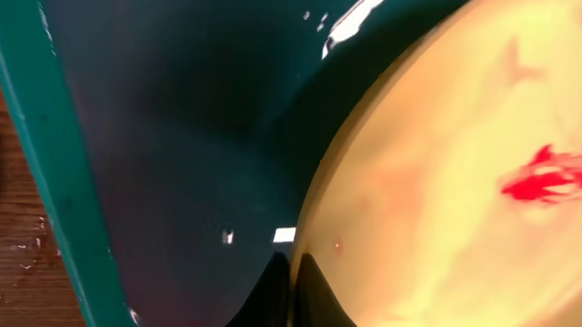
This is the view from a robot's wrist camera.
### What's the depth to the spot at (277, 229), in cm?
14.3 cm

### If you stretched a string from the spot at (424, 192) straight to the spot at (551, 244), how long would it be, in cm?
8.0 cm

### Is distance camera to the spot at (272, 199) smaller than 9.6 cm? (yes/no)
no

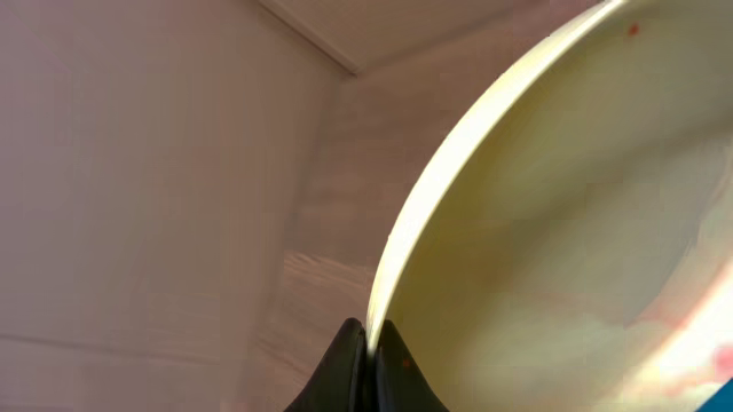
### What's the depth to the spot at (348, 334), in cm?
8.2 cm

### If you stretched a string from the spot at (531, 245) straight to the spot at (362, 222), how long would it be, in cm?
44.6 cm

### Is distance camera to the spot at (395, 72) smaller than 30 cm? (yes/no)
no

